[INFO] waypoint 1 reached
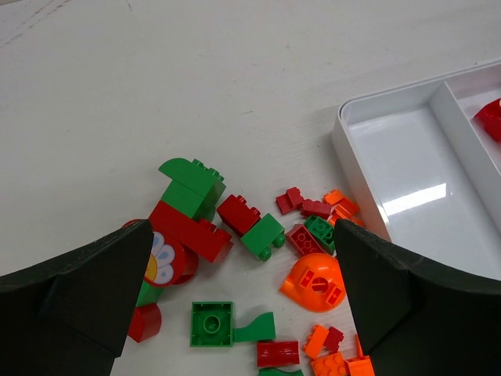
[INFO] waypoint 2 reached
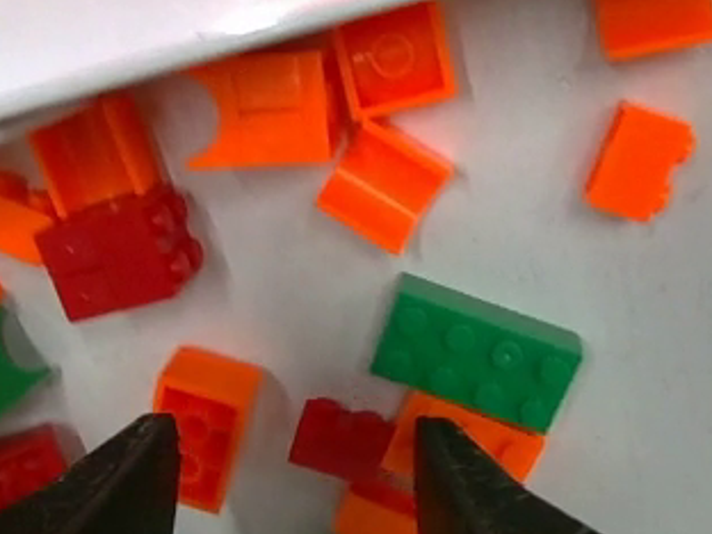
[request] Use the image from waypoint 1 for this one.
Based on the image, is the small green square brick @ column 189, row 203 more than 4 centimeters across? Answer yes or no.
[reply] no
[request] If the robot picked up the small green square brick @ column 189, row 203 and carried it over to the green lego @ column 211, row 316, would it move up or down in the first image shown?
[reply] down
